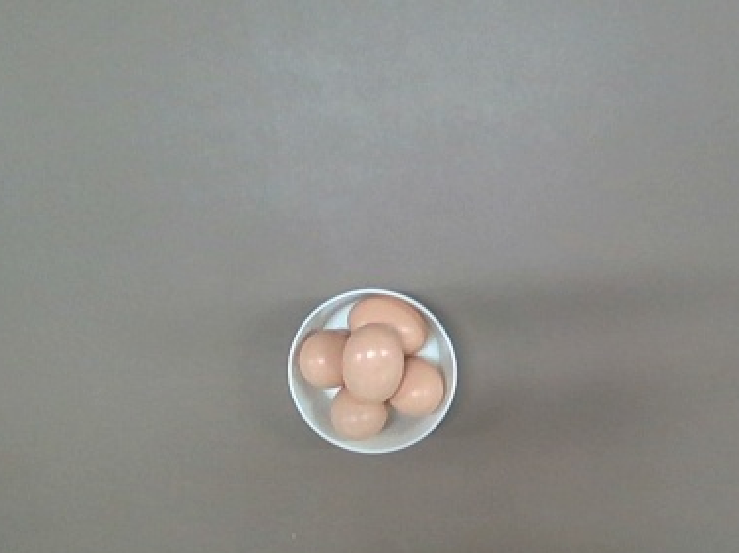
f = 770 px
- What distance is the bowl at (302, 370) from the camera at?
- Its depth is about 21.1 inches.
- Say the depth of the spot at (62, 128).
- 23.0 inches.
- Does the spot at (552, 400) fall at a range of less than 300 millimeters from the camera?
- no
